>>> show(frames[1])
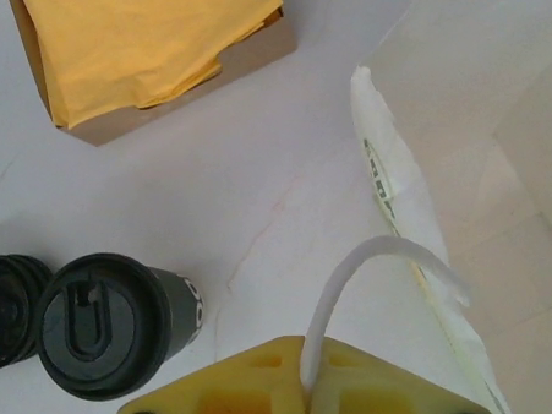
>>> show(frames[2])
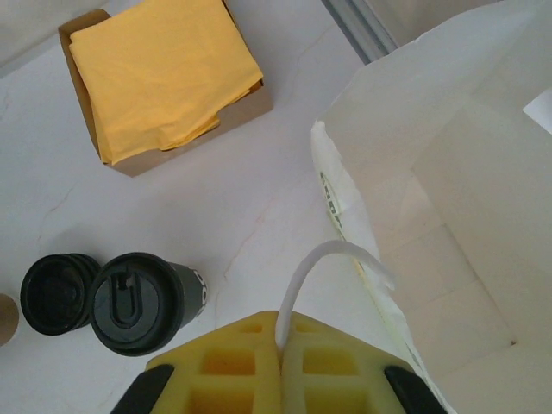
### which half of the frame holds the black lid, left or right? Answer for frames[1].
left

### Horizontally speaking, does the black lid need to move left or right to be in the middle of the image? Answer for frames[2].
right

